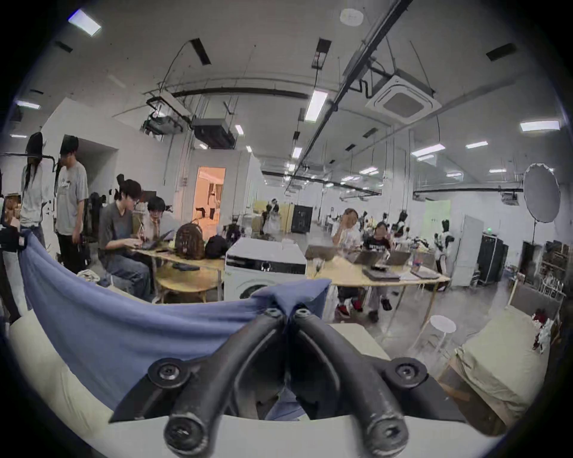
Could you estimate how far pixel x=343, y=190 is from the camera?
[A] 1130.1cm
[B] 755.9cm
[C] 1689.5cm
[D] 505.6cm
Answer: B
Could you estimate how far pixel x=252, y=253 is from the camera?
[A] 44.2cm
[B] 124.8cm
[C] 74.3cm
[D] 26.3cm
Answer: B
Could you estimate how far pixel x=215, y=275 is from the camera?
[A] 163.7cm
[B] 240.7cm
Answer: A
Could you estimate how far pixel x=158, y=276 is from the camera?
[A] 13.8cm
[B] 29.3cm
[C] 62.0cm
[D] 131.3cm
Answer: D
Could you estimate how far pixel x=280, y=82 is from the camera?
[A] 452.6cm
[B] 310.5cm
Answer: B
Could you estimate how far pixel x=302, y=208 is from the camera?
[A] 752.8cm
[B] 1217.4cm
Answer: A
